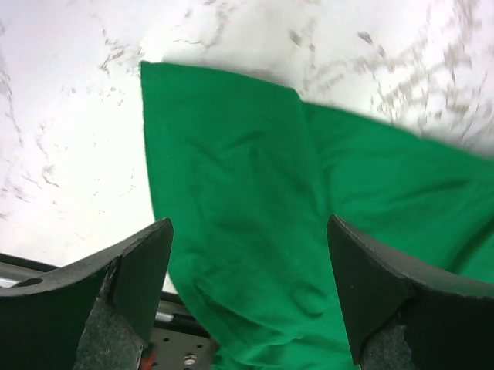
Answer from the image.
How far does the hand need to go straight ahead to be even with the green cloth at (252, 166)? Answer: around 11.5 centimetres
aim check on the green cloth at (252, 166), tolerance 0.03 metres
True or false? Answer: false
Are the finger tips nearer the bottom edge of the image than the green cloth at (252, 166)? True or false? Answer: true
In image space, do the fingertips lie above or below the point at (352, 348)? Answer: above
